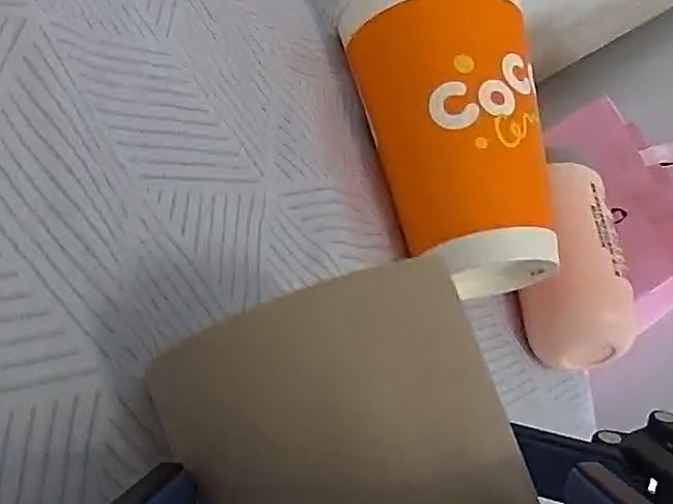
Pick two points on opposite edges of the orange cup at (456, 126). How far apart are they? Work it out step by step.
Actual size: about 7.0 cm
Edge pixels: (374, 138), (538, 115)
Apparent size = sqrt((538 - 374)^2 + (138 - 115)^2) = 166 px
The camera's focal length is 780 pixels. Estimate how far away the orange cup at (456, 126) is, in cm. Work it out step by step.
Distance = focal length * actual size / apparent size = 780 * 7.0 / 166 = 32.9 cm
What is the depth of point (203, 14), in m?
0.272
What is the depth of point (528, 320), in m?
0.394
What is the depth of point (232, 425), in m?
0.140
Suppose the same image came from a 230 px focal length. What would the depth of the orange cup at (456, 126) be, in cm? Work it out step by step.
Distance = focal length * actual size / apparent size = 230 * 7.0 / 166 = 9.7 cm
